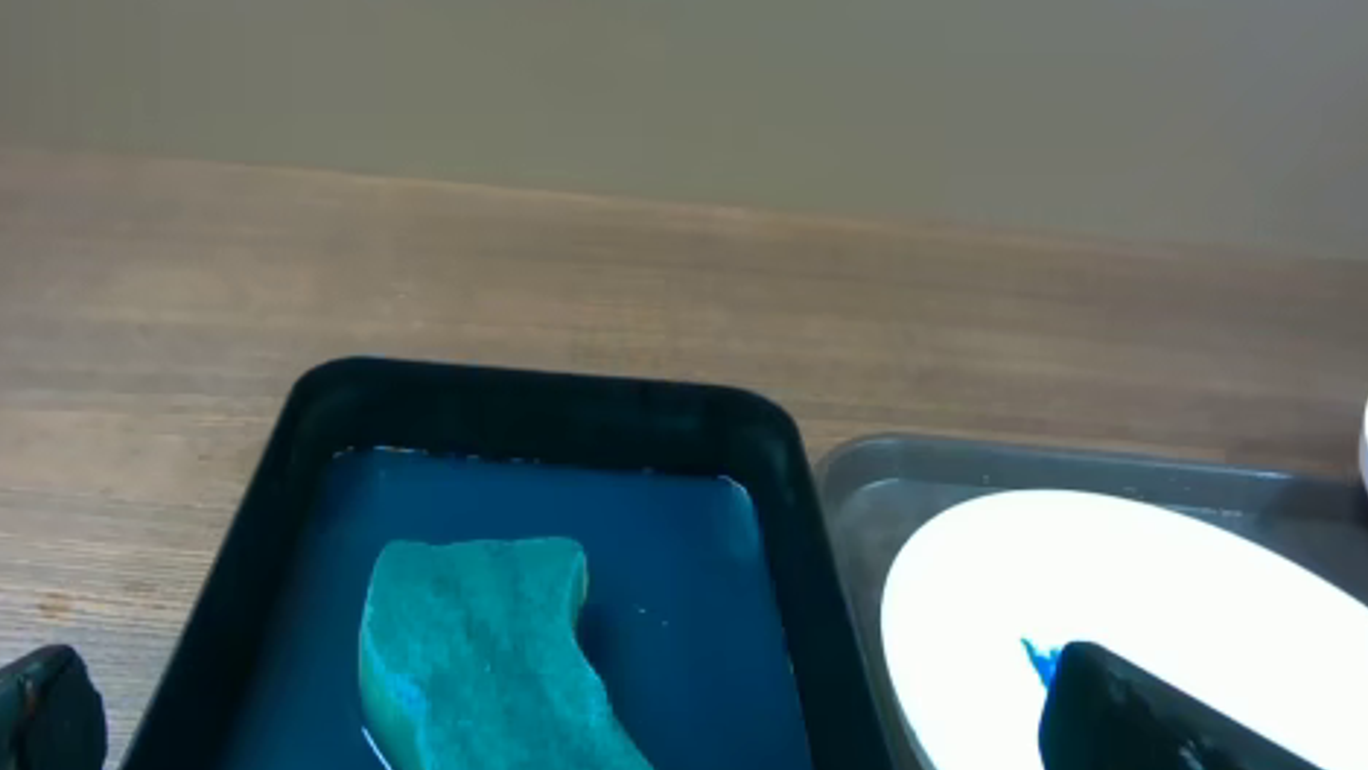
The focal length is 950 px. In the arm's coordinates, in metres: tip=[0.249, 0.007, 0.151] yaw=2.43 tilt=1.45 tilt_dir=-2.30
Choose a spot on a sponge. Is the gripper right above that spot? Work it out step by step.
Sponge: pixel (514, 707)
Spot straight below the gripper: below the image
Gap right in the image ≈ -0.003 m
Gap up in the image ≈ 0.097 m
Image right, in the arm's axes = (cos(yaw), sin(yaw)) = (cos(2.43), sin(2.43)) = (-0.757, 0.653)
Image up, in the arm's axes = (-sin(yaw), cos(yaw)) = (-0.653, -0.757)
Move = gap right · image right + gap up · image up = -0.003 · (-0.757, 0.653) + 0.097 · (-0.653, -0.757) = (-0.061, -0.075) m
New position = tip + move = (0.249, 0.007) + (-0.061, -0.075) = (0.188, -0.068) m
Length of the move = √((-0.061)² + (-0.075)²) = 0.097 m
Lined up (within 0.02 m)? 0.097 ≥ 0.02, so no
